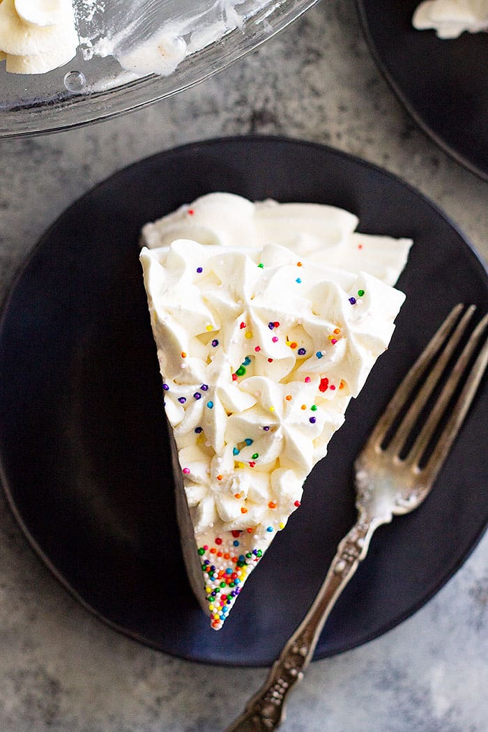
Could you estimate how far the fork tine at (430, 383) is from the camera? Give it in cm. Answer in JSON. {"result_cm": 35.7}
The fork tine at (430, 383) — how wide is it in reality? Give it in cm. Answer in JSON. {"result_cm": 0.3}
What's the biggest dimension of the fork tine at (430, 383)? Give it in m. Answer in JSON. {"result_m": 0.049}
